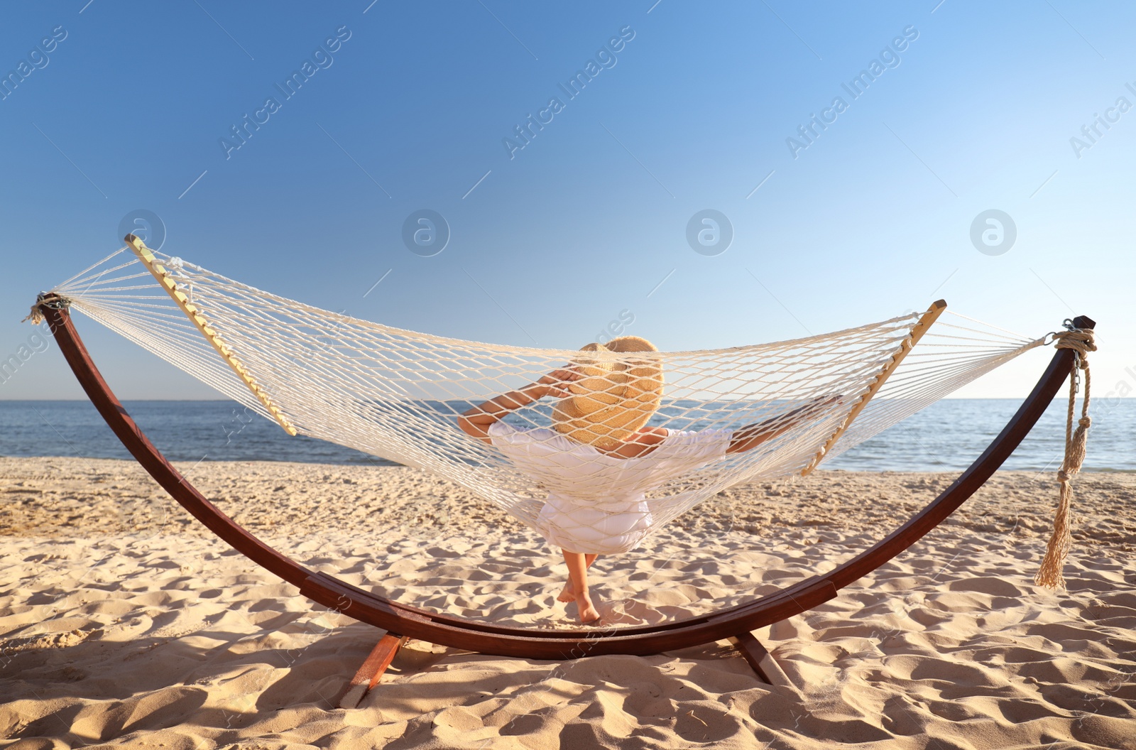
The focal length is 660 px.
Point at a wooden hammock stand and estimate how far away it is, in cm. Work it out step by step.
Position in the image: (522, 636)
Endpoints: (125, 446), (936, 525)
Size in the image = sqrt((936 - 125)^2 + (525 - 446)^2) = 815 px
Actual size ≈ 230.3 cm
Depth = focal length * actual size / size in the image = 660 * 230.3 / 815 = 186.5 cm
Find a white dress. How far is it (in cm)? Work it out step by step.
Position in the image: (601, 483)
Endpoints: (517, 467), (724, 456)
Size in the image = sqrt((724 - 517)^2 + (467 - 456)^2) = 207 px
Actual size ≈ 62.5 cm
Depth = focal length * actual size / size in the image = 660 * 62.5 / 207 = 199.3 cm
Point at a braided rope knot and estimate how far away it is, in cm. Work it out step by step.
Position in the image: (1071, 458)
Endpoints: (1054, 588), (1084, 329)
Size in the image = sqrt((1084 - 1054)^2 + (588 - 329)^2) = 261 px
Actual size ≈ 70.4 cm
Depth = focal length * actual size / size in the image = 660 * 70.4 / 261 = 178.0 cm
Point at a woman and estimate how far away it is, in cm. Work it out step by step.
Position in the image: (605, 452)
Endpoints: (526, 473), (836, 398)
Size in the image = sqrt((836 - 526)^2 + (473 - 398)^2) = 319 px
Actual size ≈ 98.7 cm
Depth = focal length * actual size / size in the image = 660 * 98.7 / 319 = 204.2 cm
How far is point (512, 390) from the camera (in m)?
1.977
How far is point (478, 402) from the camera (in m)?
2.096
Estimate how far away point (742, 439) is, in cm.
199.8
